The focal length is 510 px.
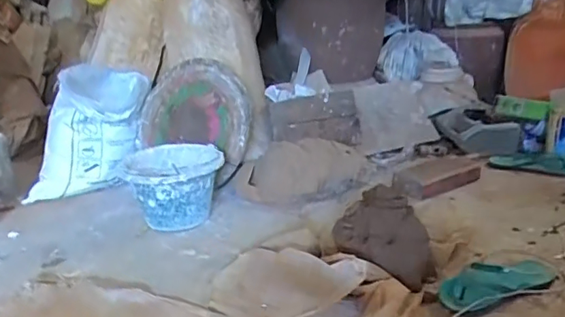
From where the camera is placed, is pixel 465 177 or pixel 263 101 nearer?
pixel 465 177

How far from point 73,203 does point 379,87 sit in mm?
1069

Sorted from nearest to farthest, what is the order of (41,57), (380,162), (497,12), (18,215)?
(18,215) → (380,162) → (497,12) → (41,57)

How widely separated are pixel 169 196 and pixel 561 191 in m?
1.009

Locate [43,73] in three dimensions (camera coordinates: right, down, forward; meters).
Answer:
(-1.251, -0.444, 2.671)

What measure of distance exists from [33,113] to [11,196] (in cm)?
55.9

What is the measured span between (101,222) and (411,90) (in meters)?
1.185

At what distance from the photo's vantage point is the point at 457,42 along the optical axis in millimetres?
1941

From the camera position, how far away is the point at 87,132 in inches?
57.42

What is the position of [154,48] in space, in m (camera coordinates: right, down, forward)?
(-0.464, -0.398, 1.844)

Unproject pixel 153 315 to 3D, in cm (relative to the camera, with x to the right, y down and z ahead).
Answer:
(-23.4, 28.4, 92.3)

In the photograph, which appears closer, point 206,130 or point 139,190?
point 139,190

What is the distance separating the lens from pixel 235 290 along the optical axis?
96.8 cm

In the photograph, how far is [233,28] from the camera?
166.5 centimetres

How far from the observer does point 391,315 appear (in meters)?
0.832

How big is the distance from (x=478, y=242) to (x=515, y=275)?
0.134m

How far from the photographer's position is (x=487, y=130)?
1.553 meters

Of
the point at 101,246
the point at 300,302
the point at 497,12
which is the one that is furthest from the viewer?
the point at 497,12

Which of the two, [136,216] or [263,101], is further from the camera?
[263,101]

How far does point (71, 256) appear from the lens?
1.161 m

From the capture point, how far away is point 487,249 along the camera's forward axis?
1068mm

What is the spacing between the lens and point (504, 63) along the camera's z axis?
6.357ft

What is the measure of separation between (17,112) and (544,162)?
1797 millimetres
